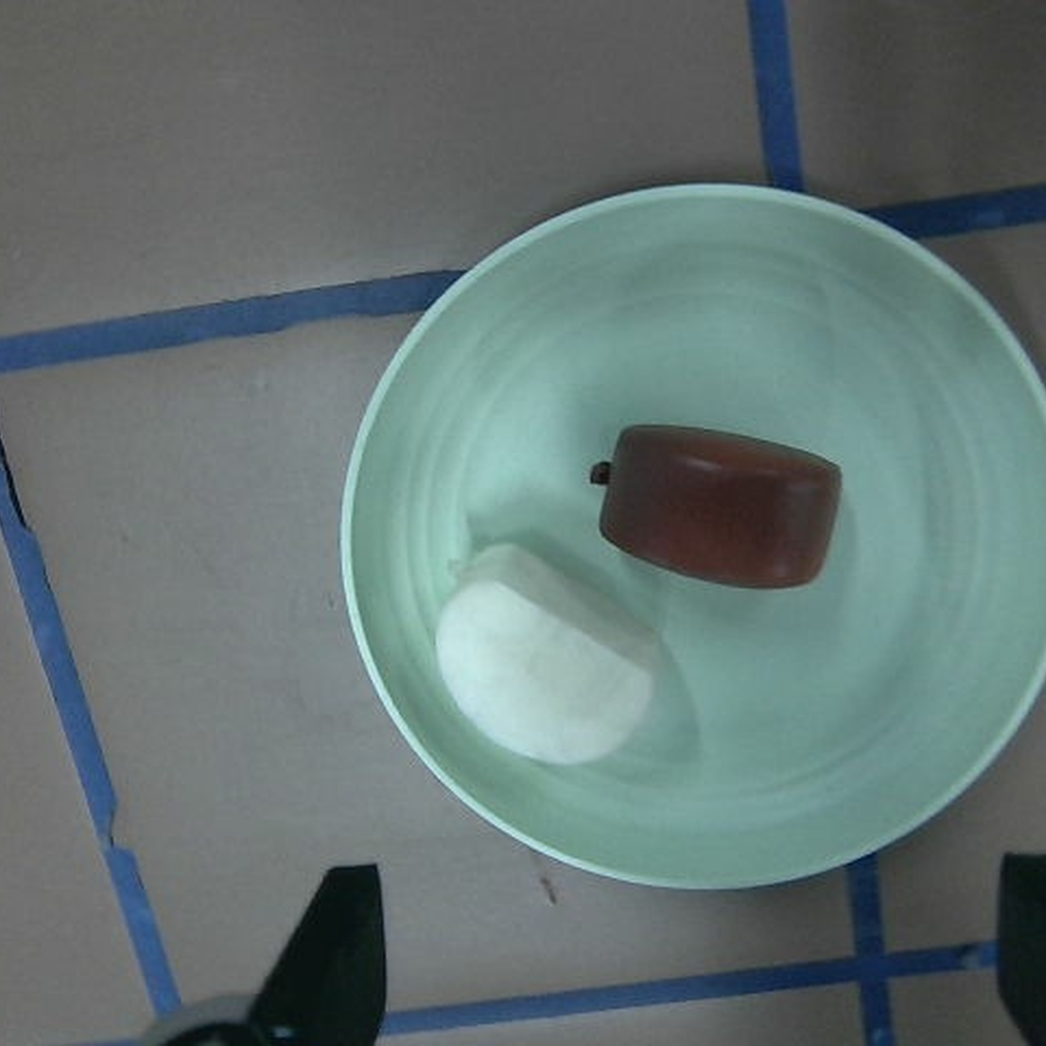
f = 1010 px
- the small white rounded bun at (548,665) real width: 6 cm
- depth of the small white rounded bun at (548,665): 27 cm
